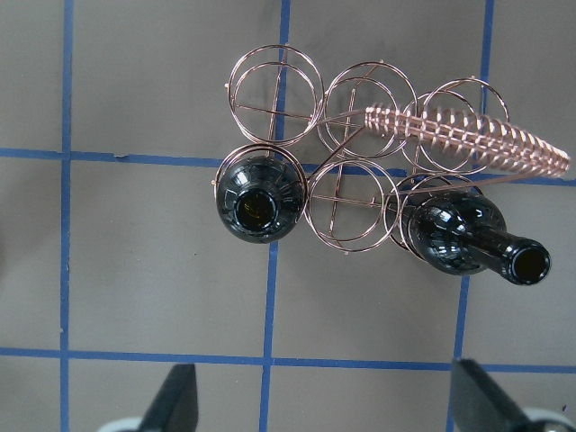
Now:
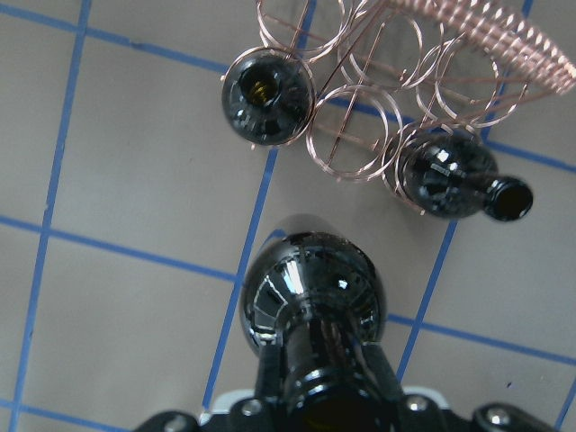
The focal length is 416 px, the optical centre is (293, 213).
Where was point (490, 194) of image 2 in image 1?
[507, 260]
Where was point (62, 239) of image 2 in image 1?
[82, 359]
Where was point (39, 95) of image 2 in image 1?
[36, 225]
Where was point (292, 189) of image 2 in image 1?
[301, 261]
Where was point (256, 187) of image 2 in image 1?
[264, 267]
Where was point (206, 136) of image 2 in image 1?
[206, 228]
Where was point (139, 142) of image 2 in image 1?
[141, 249]
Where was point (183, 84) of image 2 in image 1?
[173, 184]
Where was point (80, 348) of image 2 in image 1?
out of view
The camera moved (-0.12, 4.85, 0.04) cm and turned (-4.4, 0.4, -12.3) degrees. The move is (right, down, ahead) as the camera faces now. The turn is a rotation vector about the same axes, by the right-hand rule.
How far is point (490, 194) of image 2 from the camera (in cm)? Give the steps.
In image 1: (507, 260)
Lens distortion: small
With the camera's turn undone = (507, 260) rotated by (4.4, -0.4, 12.3) degrees = (490, 272)
Parallax in y = 272 - 194 = 78 px
Pixels from centre = 272 - 213 = 59 px
Depth = (focal length · move down - pixels from centre · move ahead) / parallax = (416 · 4.85 - 59 · 0.04) / 78 = (2017.6 - 2.36) / 78 = 2015.24 / 78 = 25.8 cm
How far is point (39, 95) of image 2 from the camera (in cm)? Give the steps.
In image 1: (36, 225)
Lens distortion: small
With the camera's turn undone = (36, 225) rotated by (4.4, -0.4, 12.3) degrees = (37, 137)
Parallax in y = 137 - 95 = 42 px
Pixels from centre = 137 - 213 = -76 px
Depth = (focal length · move down - pixels from centre · move ahead) / parallax = (416 · 4.85 - (-76) · 0.04) / 42 = (2017.6 - (-3.04)) / 42 = 2020.64 / 42 = 48.1 cm
